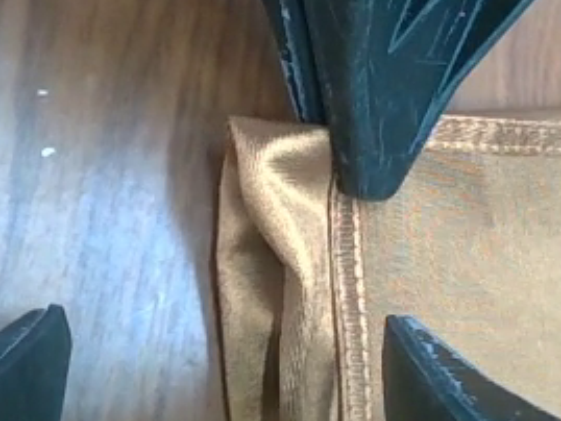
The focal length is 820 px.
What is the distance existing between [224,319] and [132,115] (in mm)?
46

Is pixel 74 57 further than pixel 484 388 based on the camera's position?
Yes

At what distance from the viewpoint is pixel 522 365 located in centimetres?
19.3

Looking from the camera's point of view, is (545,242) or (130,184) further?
(545,242)

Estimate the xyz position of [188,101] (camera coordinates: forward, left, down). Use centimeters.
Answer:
(17.2, 2.0, -2.3)

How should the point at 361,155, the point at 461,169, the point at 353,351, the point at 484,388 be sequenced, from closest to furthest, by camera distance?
1. the point at 484,388
2. the point at 361,155
3. the point at 353,351
4. the point at 461,169

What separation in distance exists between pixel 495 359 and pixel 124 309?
0.088 meters

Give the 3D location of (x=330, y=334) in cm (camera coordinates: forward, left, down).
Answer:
(17.3, -1.1, 2.6)

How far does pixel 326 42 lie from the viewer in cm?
13.7

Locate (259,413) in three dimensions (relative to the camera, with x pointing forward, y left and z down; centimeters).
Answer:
(16.6, 0.4, 4.1)

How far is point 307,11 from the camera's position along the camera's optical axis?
13.6 cm

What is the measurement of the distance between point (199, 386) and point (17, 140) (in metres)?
0.060

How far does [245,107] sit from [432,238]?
0.053 m

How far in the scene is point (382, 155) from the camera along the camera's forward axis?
159 millimetres

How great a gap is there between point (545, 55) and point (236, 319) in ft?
0.371

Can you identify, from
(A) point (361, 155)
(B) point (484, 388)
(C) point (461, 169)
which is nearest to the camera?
(B) point (484, 388)

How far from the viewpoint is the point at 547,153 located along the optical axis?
20.8 cm

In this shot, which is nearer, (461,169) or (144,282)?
(144,282)

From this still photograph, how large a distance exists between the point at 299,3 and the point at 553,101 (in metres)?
0.102

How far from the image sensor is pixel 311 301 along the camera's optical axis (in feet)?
0.557

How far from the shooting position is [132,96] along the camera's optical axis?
167 mm

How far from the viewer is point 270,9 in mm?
145

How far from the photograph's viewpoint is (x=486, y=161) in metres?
0.200
